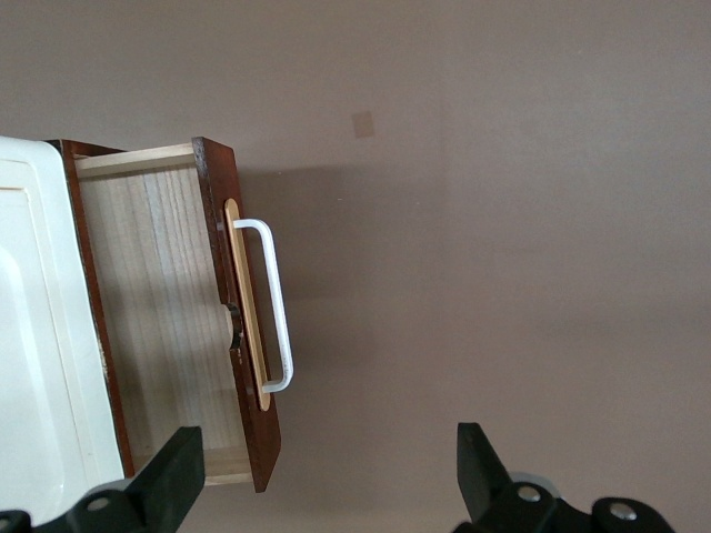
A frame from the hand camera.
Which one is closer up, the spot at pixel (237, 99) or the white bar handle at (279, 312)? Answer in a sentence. Of the white bar handle at (279, 312) and the spot at pixel (237, 99), the one nearer the lens is the white bar handle at (279, 312).
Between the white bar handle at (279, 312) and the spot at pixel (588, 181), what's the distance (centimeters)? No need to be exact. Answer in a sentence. The actual distance between the white bar handle at (279, 312) and the spot at pixel (588, 181) is close to 38 centimeters.
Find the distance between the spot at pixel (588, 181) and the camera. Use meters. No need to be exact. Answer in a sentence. The distance between the lens and the spot at pixel (588, 181) is 0.50 meters.
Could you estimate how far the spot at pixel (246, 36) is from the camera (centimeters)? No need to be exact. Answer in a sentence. The range from the camera to the spot at pixel (246, 36) is 50 centimeters.
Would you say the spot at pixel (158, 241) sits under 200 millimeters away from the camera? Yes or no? No.
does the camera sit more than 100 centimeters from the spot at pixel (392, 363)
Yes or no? No.
